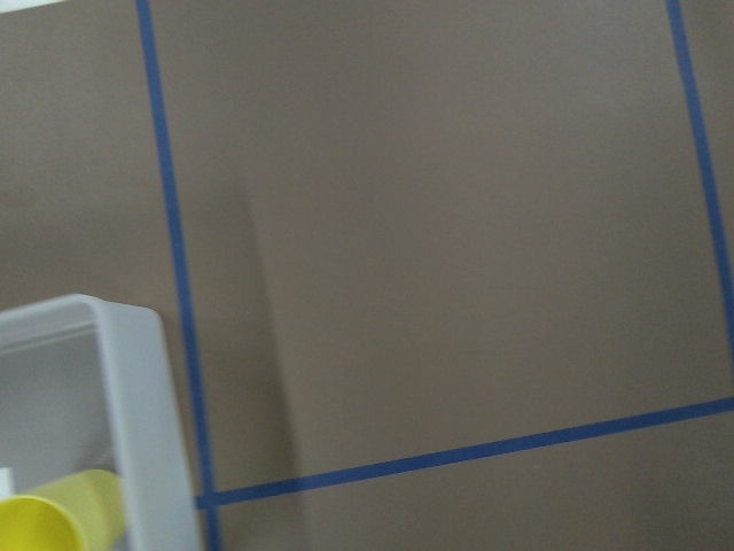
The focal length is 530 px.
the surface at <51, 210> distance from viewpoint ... 0.368 m.
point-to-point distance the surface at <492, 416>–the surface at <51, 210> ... 0.338 m.
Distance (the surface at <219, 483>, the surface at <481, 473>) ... 0.181 m.
